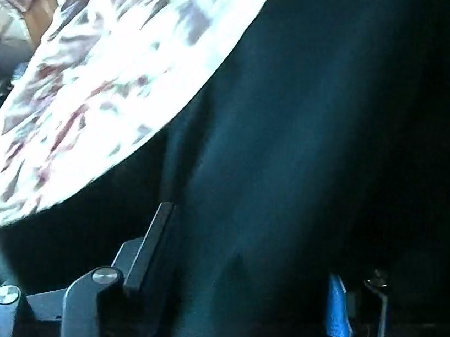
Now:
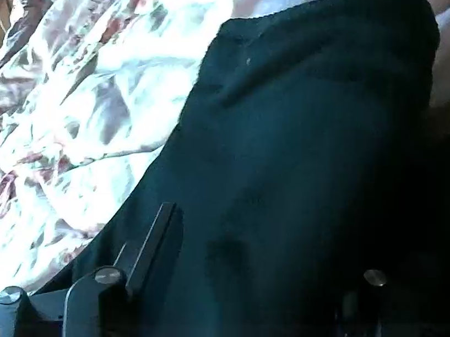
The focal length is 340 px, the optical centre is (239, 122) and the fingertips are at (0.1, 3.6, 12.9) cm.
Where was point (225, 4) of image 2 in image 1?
out of view
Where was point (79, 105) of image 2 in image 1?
[160, 25]
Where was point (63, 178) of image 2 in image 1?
[143, 90]
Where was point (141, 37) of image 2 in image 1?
out of view
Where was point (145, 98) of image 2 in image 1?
[226, 6]
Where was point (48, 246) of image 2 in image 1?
[126, 151]
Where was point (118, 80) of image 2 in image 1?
out of view
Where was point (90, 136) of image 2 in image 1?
[173, 44]
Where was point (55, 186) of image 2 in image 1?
[137, 97]
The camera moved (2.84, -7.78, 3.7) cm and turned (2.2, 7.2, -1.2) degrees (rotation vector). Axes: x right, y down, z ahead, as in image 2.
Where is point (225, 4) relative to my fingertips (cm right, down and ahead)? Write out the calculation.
Match in image 1: out of view, so can't triangulate
Estimated depth ≈ 23.0 cm
Right of the camera ≈ -1.0 cm
Down from the camera ≈ -8.3 cm
From the fingertips = (right, down, depth) - fingertips = (-1.0, -8.3, 23.0) - (0.1, 3.6, 12.9) = (-1.1, -11.9, 10.1) cm
Would closing now pinch that exact spot? no
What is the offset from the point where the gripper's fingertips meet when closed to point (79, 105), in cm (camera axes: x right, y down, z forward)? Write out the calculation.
Match in image 1: (160, 25)
Lens distortion: large, but it has little effect on this depth
Without the rotation = (160, 25) rotated by (-2.2, -7.2, 1.2) degrees = (116, 33)
Parallax in y = 33 - 105 = -72 px
Pixels from centre = 33 - 122 = -89 px
Depth = (focal length · move down - pixels from centre · move ahead) / parallax = (340 · (-7.78) - (-89) · 3.7) / (-72) = (-2645.2 - (-329.3)) / (-72) = -2315.9 / (-72) = 32.2 cm
Right of the camera ≈ -16.4 cm
Down from the camera ≈ -1.8 cm
From the fingertips = (right, down, depth) - fingertips = (-16.4, -1.8, 32.2) - (0.1, 3.6, 12.9) = (-16.5, -5.4, 19.3) cm
Would closing now pinch that exact spot? no
